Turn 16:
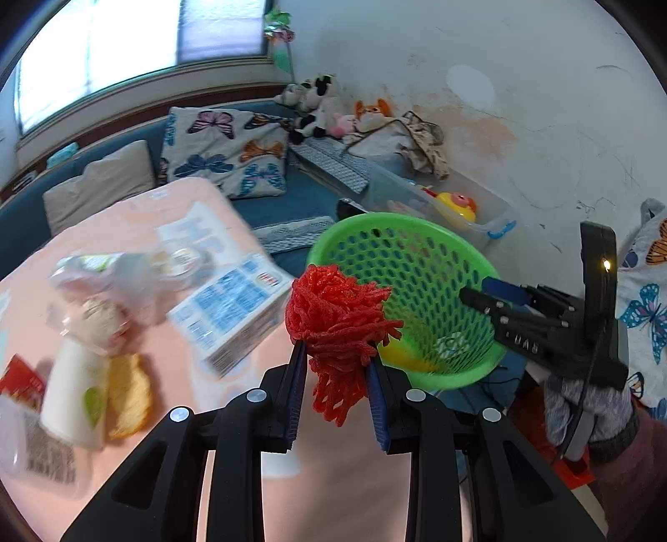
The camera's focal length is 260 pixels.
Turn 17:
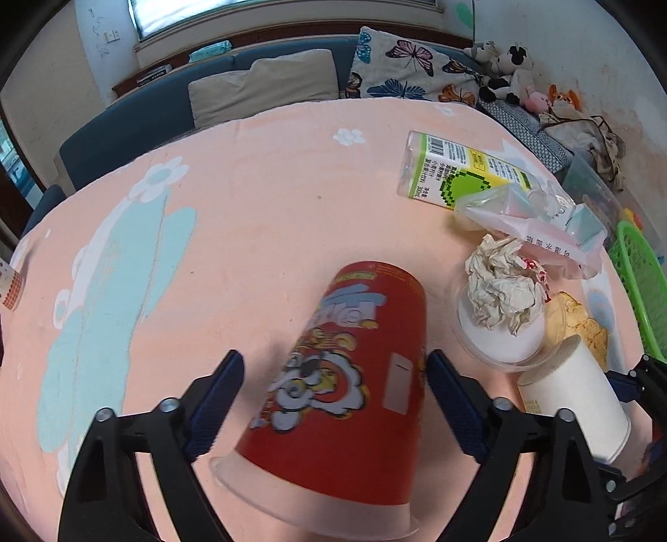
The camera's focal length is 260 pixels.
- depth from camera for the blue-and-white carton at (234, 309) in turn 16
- Close to 20.0 centimetres.
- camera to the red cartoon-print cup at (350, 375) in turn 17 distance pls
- It's 8.4 centimetres away.
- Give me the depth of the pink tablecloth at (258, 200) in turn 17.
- It's 22.5 centimetres away.
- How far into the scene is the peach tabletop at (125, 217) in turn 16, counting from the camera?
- Maybe 33.9 centimetres.
